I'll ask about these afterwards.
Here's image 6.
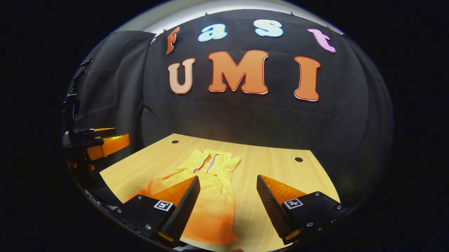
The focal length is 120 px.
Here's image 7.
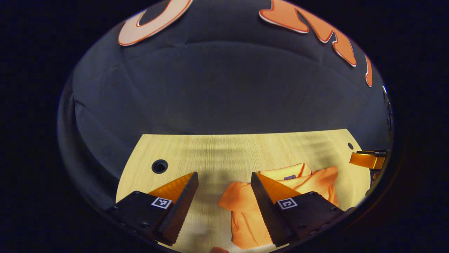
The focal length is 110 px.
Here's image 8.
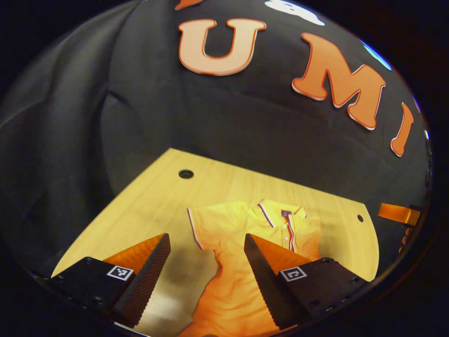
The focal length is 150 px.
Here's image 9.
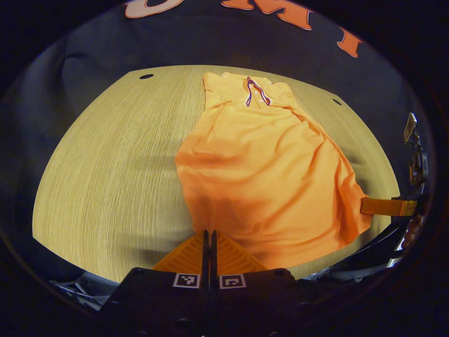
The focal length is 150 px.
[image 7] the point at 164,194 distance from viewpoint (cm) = 7.6
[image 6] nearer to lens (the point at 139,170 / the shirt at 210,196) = shirt at 210,196
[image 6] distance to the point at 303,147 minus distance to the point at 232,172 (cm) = 18.3
